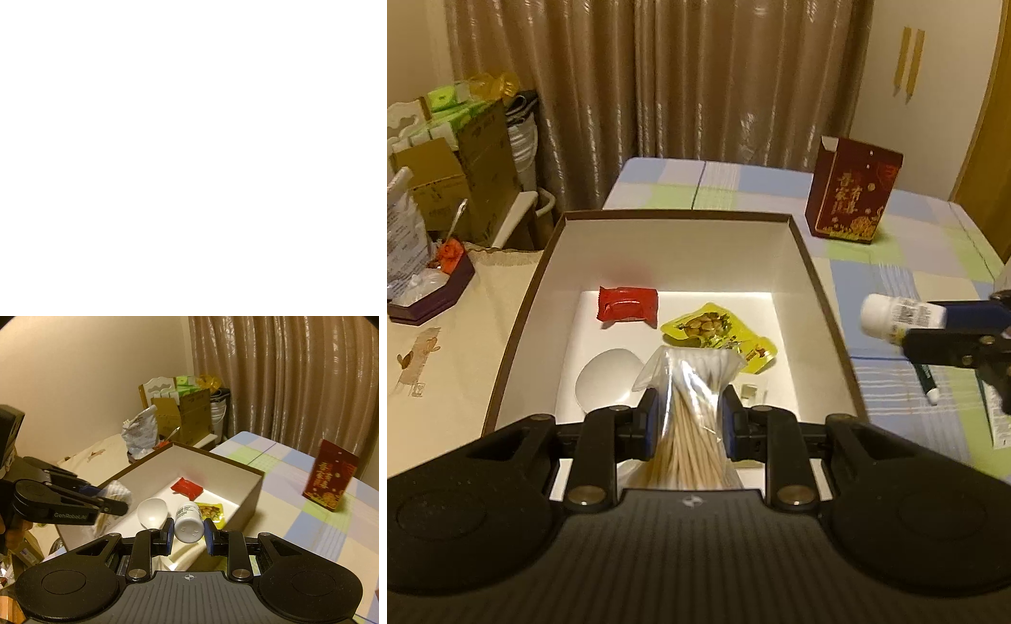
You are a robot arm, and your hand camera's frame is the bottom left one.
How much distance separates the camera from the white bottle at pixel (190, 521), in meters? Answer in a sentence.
The range from the camera to the white bottle at pixel (190, 521) is 0.113m.
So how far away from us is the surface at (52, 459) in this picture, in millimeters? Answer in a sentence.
From the viewpoint of this photo, the surface at (52, 459) is 1237mm away.
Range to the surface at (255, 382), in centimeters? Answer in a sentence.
The estimated depth of the surface at (255, 382) from the camera is 130.2cm.
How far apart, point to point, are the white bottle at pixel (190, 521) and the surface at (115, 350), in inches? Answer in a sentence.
A string stretched from the white bottle at pixel (190, 521) to the surface at (115, 350) would measure 68.8in.
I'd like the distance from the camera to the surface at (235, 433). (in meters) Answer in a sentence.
The camera is separated from the surface at (235, 433) by 1.728m.
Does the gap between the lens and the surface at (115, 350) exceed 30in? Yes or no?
Yes.
